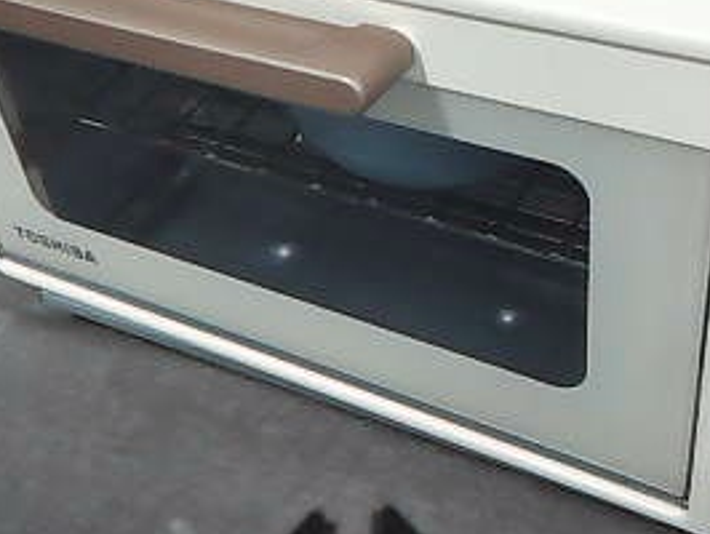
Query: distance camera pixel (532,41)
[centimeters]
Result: 28.6 cm
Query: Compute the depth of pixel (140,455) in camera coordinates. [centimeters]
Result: 45.9 cm
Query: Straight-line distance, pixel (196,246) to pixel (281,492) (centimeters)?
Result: 9.5 cm
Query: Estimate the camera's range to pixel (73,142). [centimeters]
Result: 44.2 cm
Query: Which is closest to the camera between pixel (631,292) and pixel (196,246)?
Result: Pixel (631,292)
